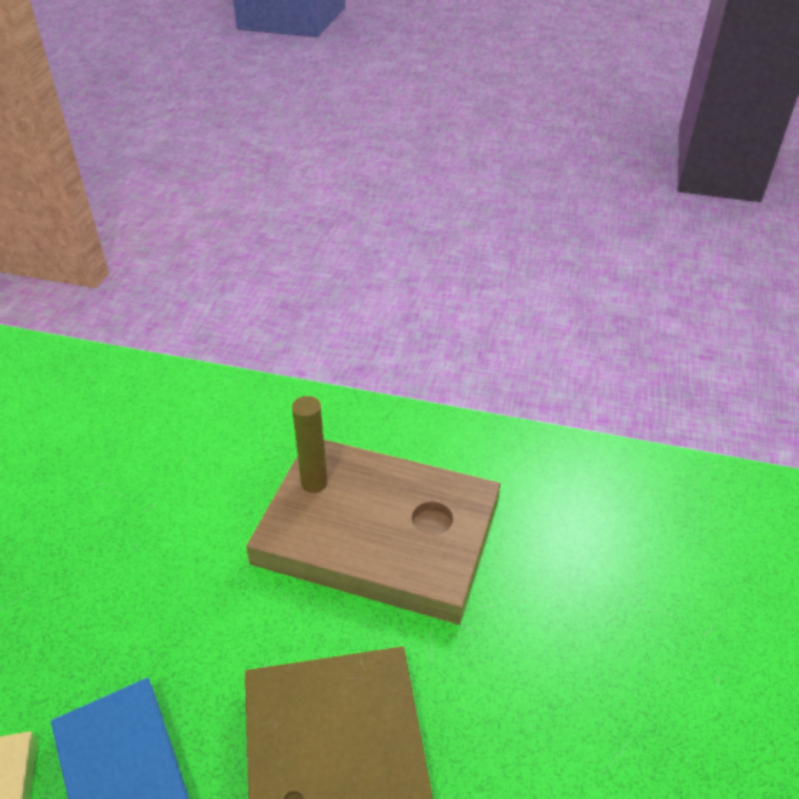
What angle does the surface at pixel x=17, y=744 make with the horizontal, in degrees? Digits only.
0
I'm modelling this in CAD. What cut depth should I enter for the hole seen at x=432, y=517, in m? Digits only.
0.008
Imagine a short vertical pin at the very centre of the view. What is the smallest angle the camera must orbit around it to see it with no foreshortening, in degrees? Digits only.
43
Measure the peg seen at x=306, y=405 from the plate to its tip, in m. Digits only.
0.059
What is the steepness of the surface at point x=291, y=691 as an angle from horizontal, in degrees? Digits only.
0
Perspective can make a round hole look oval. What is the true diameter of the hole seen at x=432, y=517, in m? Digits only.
0.022
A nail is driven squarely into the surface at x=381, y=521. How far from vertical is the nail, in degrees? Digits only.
0
